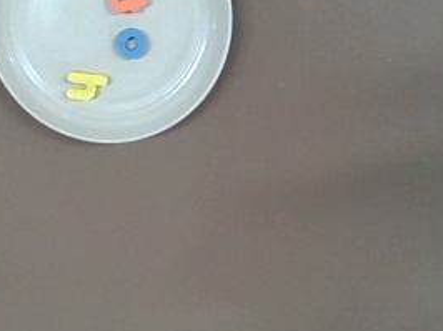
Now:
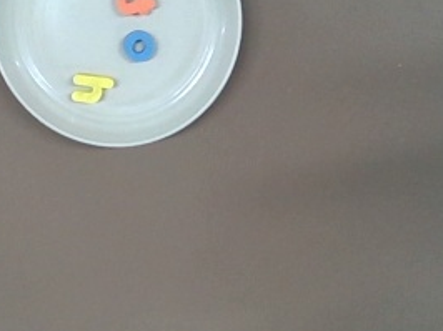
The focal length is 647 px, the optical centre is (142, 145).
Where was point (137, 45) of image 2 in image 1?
[130, 43]
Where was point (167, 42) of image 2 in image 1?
[159, 39]
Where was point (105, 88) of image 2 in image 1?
[99, 86]
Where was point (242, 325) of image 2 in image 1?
[238, 321]
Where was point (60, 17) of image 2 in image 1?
[54, 16]
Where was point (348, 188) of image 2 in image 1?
[342, 183]
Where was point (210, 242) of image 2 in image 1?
[205, 237]
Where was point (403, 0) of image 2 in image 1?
out of view
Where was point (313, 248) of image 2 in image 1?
[308, 243]
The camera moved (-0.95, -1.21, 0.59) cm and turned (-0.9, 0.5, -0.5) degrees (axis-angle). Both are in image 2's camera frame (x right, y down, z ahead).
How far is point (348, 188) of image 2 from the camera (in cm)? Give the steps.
In image 1: (342, 183)
Lens distortion: small
Without the rotation = (342, 183) rotated by (0.9, -0.5, 0.5) degrees = (335, 174)
Parallax in y = 174 − 188 = -14 px
Pixels from centre = 174 − 145 = 29 px
Depth = (focal length × move down − pixels from centre × move ahead) / parallax = (647 × (-1.21) − 29 × 0.59) / (-14) = (-782.87 − 17.11) / (-14) = -799.98 / (-14) = 57.1 cm
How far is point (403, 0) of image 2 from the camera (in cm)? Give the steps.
In image 1: out of view, so can't triangulate
Estimated depth ≈ 52.1 cm
